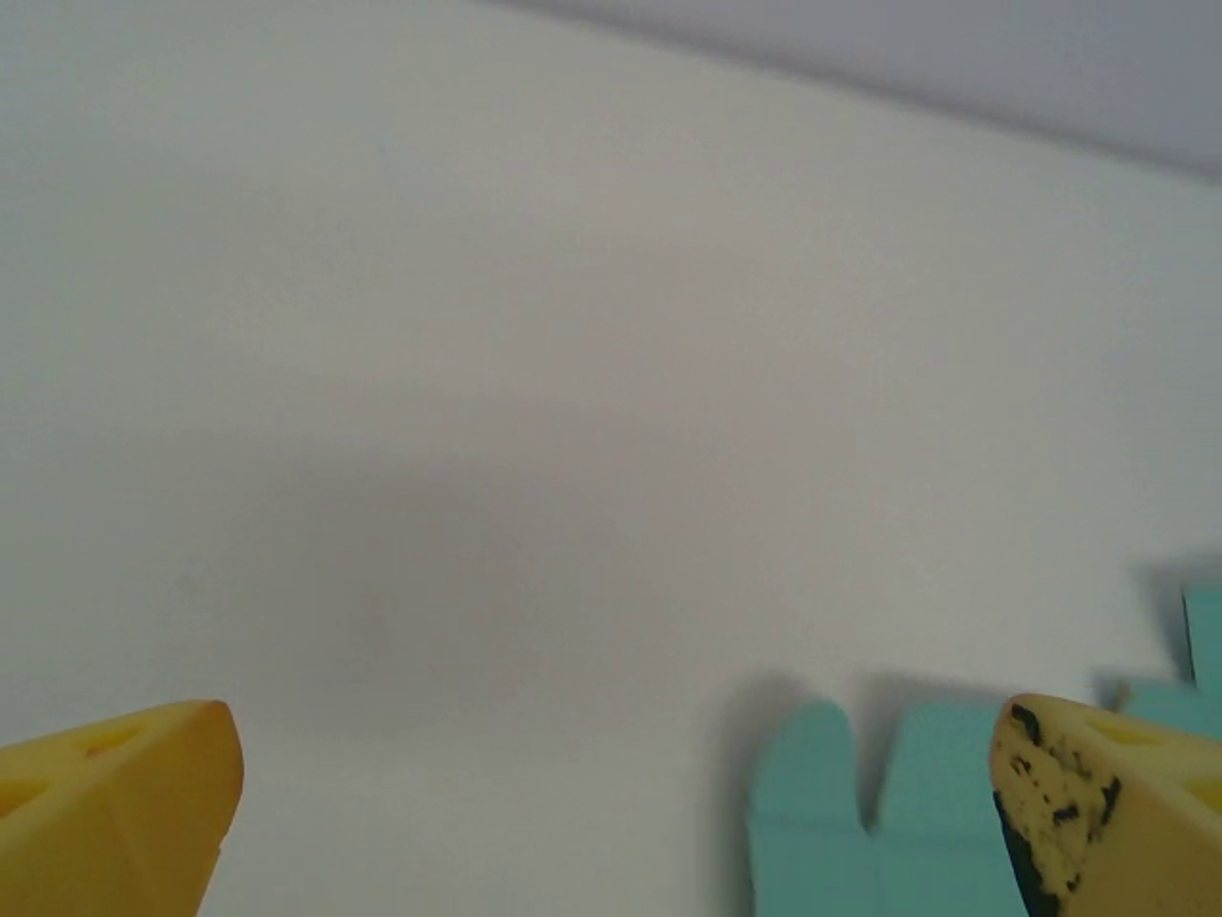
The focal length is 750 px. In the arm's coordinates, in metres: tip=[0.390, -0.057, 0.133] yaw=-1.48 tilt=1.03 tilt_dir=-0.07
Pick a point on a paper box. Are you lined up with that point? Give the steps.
Paper box: pixel (888, 822)
Going straight down, the gripper lands at: (493, 831)
Error right in the picture ≈ 0.116 m
Error up in the picture ≈ 0.007 m
Picture right, in the arm's axes = (cos(yaw), sin(yaw)) = (cos(-1.48), sin(-1.48)) = (0.091, -0.996)
Picture up, in the arm's axes = (-sin(yaw), cos(yaw)) = (0.996, 0.091)
Move = error right · picture right + error up · picture up = 0.116 · (0.091, -0.996) + 0.007 · (0.996, 0.091) = (0.018, -0.115) m
Goal = tip + move = (0.390, -0.057) + (0.018, -0.115) = (0.408, -0.172) m
Length of the move = √(0.018² + (-0.115)²) = 0.116 m
Lined up (within 0.02 m)? 0.116 ≥ 0.02, so no
